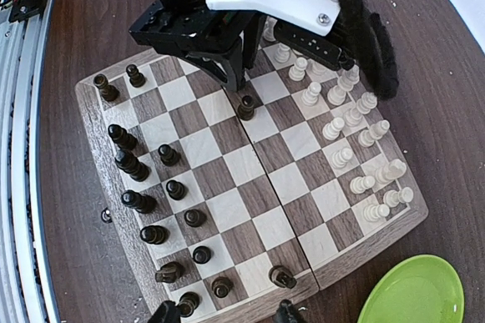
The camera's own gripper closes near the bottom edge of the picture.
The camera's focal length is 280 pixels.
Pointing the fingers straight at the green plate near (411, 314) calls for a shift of 20.2 cm right and 15.4 cm down.
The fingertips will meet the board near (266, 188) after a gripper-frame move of 3.6 cm right, 3.2 cm down and 15.2 cm forward.
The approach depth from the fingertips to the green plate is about 8.0 cm.
